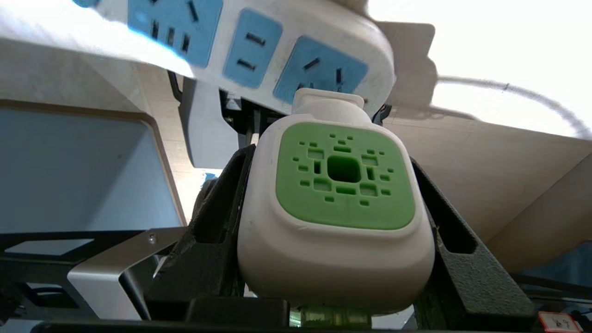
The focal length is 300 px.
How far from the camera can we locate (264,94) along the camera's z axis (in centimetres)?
14.5

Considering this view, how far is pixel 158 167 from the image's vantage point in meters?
1.190

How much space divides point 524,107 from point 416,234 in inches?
5.10

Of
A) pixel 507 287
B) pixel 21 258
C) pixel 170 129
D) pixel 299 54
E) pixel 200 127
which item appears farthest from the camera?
pixel 170 129

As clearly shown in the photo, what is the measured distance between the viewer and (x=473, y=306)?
65mm

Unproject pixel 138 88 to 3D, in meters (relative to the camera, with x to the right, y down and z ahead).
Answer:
(-0.556, -0.268, 1.053)

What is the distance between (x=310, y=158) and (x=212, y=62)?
80 mm

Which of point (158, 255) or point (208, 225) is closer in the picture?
point (208, 225)

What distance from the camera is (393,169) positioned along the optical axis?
0.084 meters

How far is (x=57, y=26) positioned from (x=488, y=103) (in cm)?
21.4

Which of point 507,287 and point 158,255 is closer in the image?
point 507,287

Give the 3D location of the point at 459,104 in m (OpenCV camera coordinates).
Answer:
(0.086, -0.032, 0.157)

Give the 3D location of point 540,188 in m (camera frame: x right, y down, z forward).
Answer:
(1.076, 0.105, 1.307)

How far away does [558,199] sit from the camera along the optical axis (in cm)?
130.3

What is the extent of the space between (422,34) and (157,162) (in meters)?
1.211

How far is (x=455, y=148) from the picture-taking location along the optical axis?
122.2cm

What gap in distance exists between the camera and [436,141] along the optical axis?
47.77 inches

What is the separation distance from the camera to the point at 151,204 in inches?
45.06

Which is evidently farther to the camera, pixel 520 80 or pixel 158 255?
pixel 158 255

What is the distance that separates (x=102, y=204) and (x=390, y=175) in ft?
3.328

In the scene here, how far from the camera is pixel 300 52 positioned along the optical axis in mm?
131

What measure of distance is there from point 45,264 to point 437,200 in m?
0.366

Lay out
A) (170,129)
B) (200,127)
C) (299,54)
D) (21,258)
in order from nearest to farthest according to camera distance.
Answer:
1. (299,54)
2. (21,258)
3. (200,127)
4. (170,129)
